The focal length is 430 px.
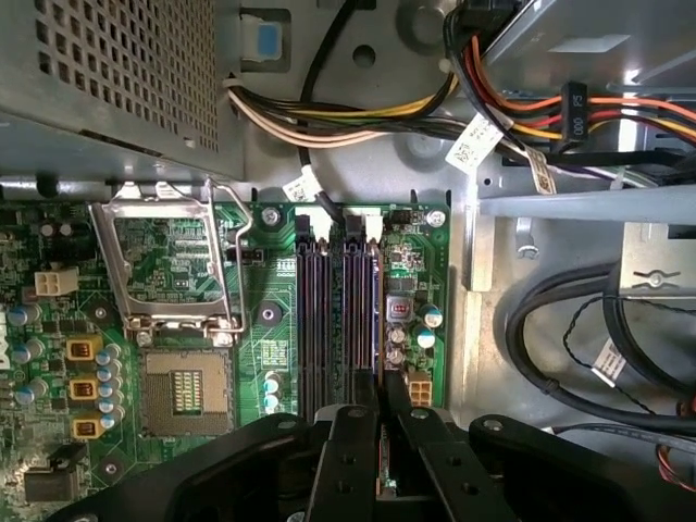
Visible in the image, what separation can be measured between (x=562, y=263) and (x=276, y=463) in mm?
166

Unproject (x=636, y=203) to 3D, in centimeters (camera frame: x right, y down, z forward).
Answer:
(5.9, -1.3, 8.7)

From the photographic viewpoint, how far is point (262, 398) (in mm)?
199

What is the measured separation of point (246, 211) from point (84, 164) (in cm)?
5.9

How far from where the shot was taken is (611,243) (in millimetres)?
204

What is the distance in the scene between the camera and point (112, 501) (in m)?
0.075

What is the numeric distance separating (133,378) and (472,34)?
195 mm

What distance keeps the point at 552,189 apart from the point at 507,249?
0.054m

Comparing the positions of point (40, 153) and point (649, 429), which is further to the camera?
point (649, 429)

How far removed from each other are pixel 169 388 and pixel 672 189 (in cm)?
19.6

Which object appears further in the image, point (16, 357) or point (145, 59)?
point (16, 357)

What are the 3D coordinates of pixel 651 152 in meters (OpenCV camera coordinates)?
(0.127, -0.048, 0.178)

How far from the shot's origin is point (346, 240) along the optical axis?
0.582 feet

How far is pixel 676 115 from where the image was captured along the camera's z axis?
166 millimetres

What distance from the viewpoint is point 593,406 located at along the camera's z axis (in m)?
0.199

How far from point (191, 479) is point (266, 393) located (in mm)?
113

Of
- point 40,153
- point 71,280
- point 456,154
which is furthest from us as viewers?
point 71,280

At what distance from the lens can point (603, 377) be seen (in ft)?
0.677

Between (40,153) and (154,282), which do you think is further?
(154,282)

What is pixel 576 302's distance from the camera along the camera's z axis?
8.28 inches

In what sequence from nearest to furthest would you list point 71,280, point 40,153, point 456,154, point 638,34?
1. point 40,153
2. point 638,34
3. point 456,154
4. point 71,280

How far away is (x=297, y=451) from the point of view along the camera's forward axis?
0.104m

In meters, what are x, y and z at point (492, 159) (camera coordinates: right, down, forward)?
(0.064, -0.048, 0.190)
